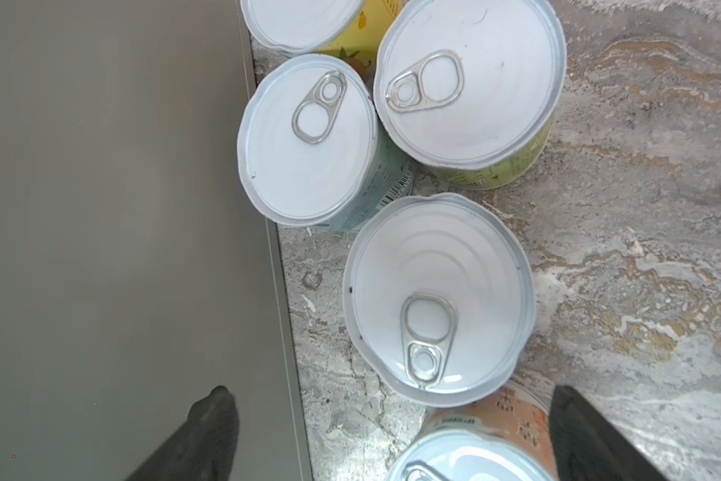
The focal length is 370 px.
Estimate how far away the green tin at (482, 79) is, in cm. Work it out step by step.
Real size ≈ 7.5 cm
Opposite edges: (379, 51), (559, 100)
Apparent size = √((559 - 379)² + (100 - 51)²) = 187 px
Distance from the camera = focal length × real size / apparent size = 370 × 7.5 / 187 = 14.8 cm
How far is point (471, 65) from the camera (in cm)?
14.5
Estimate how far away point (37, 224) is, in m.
0.12
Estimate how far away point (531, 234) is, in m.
0.19
